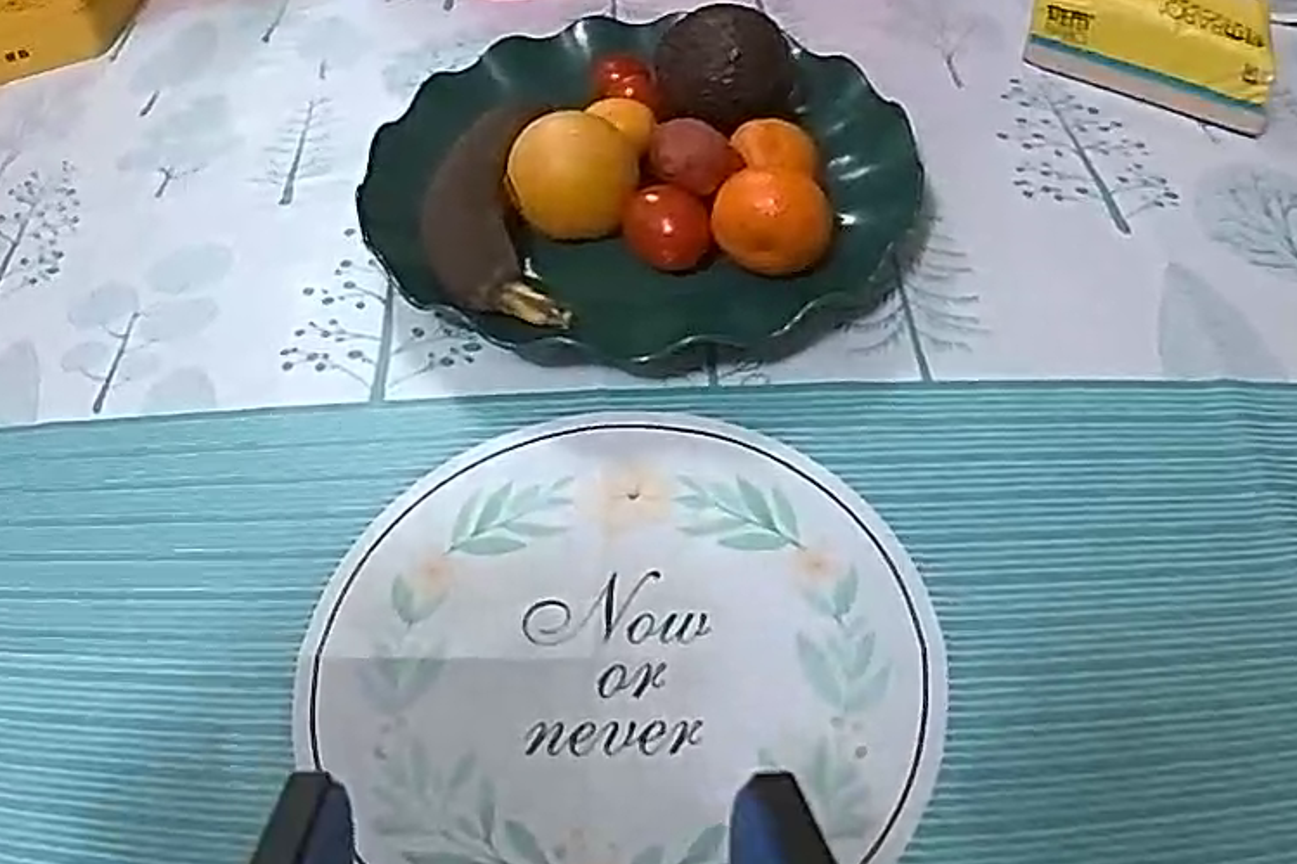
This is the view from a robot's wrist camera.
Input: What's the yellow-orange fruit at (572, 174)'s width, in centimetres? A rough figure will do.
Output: 5 cm
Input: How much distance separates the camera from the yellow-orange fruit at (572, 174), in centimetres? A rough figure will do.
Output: 40 cm
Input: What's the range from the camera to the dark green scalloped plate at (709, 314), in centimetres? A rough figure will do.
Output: 40 cm
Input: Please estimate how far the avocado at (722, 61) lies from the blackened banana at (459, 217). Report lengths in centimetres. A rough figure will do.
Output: 14 cm
